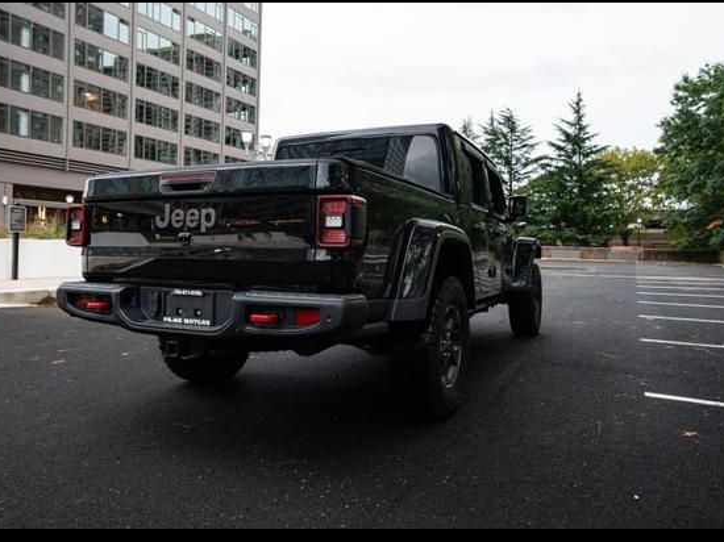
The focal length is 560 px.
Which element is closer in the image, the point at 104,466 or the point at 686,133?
the point at 104,466

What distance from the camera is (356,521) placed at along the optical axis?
240cm

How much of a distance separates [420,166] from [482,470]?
7.95ft

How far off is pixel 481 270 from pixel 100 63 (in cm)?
4412

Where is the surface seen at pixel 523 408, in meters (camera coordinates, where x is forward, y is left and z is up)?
(4.08, -1.16, -0.99)

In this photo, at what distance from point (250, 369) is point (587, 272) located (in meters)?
21.2

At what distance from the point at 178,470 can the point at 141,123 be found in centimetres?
4746

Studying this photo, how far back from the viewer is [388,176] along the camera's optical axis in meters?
3.19

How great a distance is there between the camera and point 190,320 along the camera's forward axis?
3.03m

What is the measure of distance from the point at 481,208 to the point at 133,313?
316cm

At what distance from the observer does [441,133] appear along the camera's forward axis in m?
4.42

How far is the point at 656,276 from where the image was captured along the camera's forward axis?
20.8 metres

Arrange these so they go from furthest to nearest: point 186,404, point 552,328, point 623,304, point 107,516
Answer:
point 623,304 > point 552,328 > point 186,404 > point 107,516

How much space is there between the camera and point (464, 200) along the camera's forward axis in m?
4.57

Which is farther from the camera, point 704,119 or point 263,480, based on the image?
point 704,119

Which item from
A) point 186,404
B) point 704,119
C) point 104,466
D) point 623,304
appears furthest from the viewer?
point 704,119

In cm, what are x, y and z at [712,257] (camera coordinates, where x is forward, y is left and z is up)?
(3793, -2319, 92)

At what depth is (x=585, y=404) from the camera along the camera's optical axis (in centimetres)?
422

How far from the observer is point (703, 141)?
3100cm

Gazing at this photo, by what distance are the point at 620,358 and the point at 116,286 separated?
4.96 meters

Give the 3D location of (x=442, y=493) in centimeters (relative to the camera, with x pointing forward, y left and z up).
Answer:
(267, -38, -105)

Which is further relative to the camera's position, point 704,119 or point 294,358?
point 704,119

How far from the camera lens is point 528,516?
2.47 m
